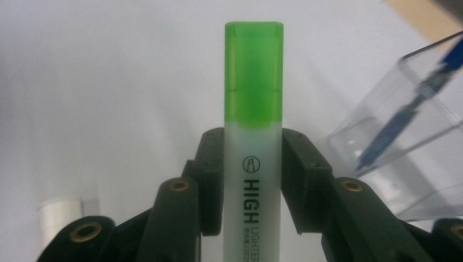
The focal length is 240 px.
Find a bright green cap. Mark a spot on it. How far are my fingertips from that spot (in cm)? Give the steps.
Where the fingertips would meet: at (249, 144), depth ≈ 11.2 cm
Bright green cap: at (252, 37), depth ≈ 7.4 cm
Forward = object depth − fingertip depth = 7.4 − 11.2 = -3.8 cm
Right of the fingertips ≈ -0.2 cm
Down from the fingertips ≈ -3.6 cm
Straight-line distance = √(forward² + right² + down²) = √((-3.8)² + (-0.2)² + (-3.6)²) = 5.2 cm
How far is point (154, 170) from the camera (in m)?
0.199
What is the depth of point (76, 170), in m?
0.197
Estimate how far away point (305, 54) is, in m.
0.264
